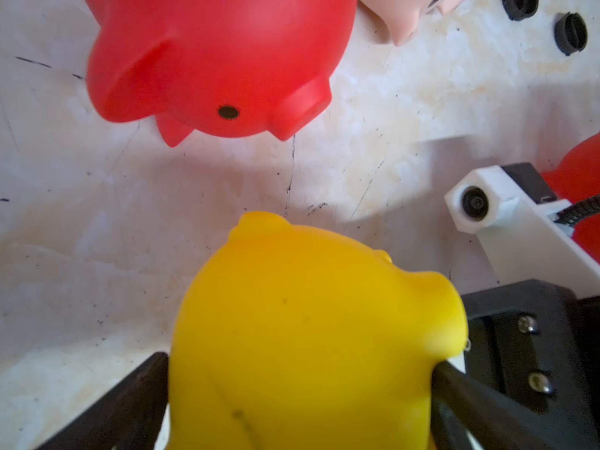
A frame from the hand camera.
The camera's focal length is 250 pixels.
> Compute the norm of the vector from the surface at (367, 180) to the surface at (476, 401).
5.3 inches
> How far from the camera would you say the surface at (58, 55) is?
5.0 inches
> Does the surface at (403, 323) lie farther from the camera than the surface at (126, 210)?
no
> Between the surface at (251, 185) and the surface at (367, 180), which is at greater depth?
the surface at (367, 180)
> Depth to the surface at (476, 401), please.
2.8 inches
> What's the camera's distance to the surface at (539, 238)?
5.5 inches
